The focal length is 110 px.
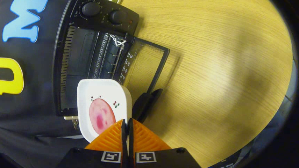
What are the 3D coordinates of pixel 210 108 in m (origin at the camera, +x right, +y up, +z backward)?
(0.105, -0.049, -0.173)

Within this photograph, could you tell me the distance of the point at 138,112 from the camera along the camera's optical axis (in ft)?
0.700

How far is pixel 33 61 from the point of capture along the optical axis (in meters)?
0.391

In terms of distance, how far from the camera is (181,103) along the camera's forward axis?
0.205 m

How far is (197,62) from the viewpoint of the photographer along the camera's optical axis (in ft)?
0.600

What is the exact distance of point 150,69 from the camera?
241mm

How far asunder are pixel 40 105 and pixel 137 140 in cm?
86.9

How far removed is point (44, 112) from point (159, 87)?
0.887m

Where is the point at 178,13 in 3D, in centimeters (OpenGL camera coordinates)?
(6.7, 16.0, -18.5)

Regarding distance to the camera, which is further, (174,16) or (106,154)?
(174,16)

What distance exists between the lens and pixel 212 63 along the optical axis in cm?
16.6

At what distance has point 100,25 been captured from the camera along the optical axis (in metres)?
0.186

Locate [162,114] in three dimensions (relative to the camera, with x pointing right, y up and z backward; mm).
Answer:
(28, -73, -231)

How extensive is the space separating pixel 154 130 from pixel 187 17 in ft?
0.927

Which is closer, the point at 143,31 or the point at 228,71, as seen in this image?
the point at 228,71

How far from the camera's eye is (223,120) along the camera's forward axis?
15.7 cm

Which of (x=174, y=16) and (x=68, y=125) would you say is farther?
(x=68, y=125)

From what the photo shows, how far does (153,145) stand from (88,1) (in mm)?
269

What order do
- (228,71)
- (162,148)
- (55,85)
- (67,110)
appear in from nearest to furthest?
(162,148) → (228,71) → (55,85) → (67,110)

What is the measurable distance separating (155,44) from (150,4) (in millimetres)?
150

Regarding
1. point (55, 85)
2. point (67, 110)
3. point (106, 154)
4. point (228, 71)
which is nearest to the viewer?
point (106, 154)

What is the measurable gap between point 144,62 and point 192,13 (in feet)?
0.525

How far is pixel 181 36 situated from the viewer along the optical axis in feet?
0.631
